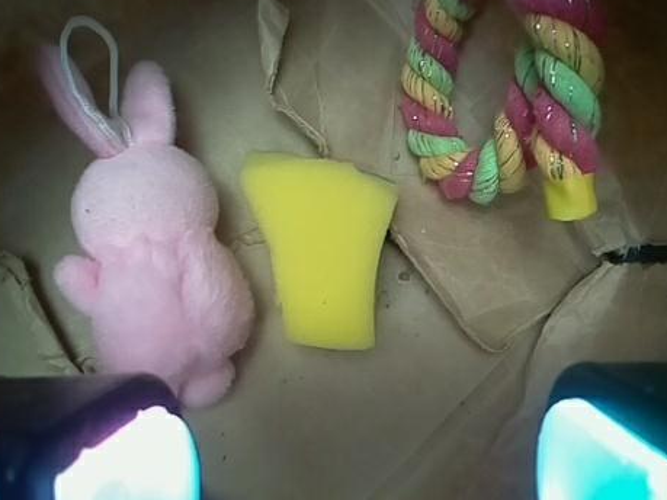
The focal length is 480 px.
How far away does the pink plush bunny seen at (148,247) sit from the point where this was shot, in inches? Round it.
About 5 inches
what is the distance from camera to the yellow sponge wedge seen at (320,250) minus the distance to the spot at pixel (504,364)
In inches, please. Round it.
About -1 inch
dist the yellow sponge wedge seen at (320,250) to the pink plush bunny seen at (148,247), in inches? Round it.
About 2 inches
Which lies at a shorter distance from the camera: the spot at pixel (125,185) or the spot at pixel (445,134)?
The spot at pixel (125,185)
